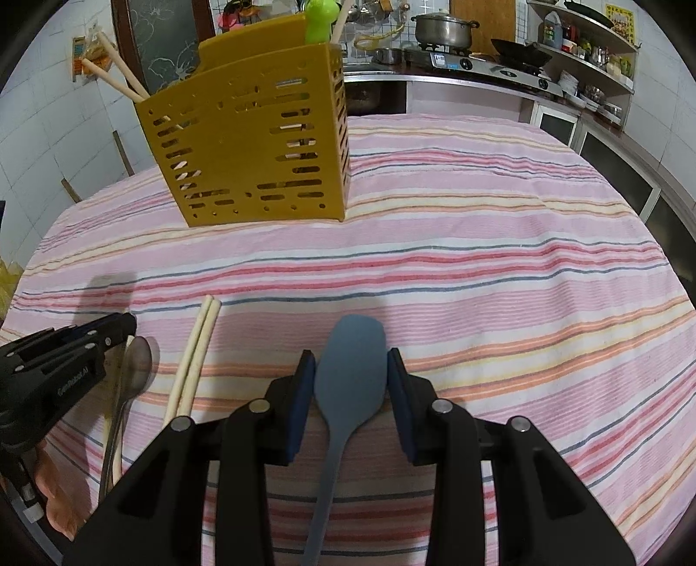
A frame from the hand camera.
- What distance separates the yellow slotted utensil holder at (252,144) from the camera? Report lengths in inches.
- 6.1 in
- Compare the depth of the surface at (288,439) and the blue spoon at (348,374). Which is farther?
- the blue spoon at (348,374)
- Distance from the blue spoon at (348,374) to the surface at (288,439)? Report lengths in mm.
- 50 mm
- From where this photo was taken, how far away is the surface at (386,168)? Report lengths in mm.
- 233 mm
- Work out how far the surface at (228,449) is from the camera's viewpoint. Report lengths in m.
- 0.054 m
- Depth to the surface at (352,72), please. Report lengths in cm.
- 76.1 cm
